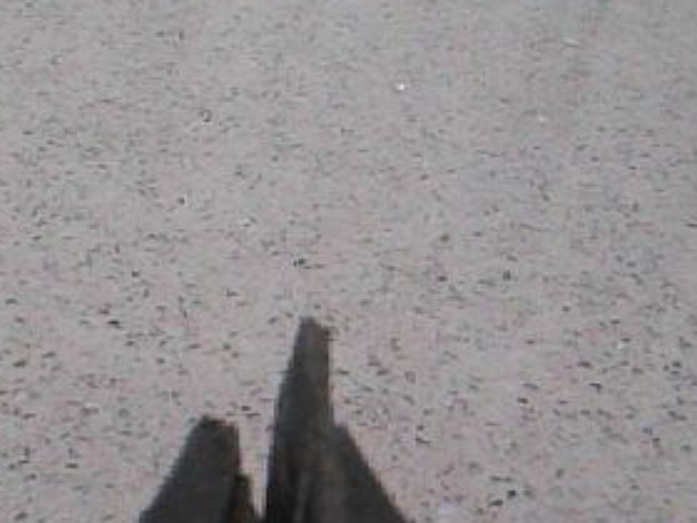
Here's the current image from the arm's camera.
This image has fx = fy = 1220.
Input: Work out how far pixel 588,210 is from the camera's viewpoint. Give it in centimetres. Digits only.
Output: 33.0
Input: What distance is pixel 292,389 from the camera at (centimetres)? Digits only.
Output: 12.3
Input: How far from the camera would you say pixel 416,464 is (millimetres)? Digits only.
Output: 229
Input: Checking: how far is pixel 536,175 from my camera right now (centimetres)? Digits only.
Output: 34.4
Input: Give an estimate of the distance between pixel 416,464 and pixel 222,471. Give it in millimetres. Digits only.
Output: 124
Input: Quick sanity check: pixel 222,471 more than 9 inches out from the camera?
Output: No.
